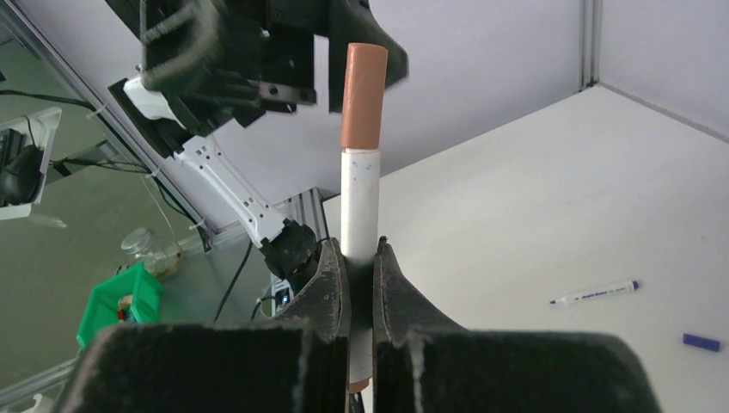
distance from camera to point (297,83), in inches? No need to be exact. It's about 10 in away.
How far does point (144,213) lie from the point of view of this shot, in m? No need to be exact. Point (144,213) sits about 0.87 m away.
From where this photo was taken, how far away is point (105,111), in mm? About 712 mm.
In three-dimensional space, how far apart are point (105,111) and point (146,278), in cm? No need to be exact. They're about 35 cm apart.
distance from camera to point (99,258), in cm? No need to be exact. It's 91 cm away.
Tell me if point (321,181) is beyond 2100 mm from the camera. No.
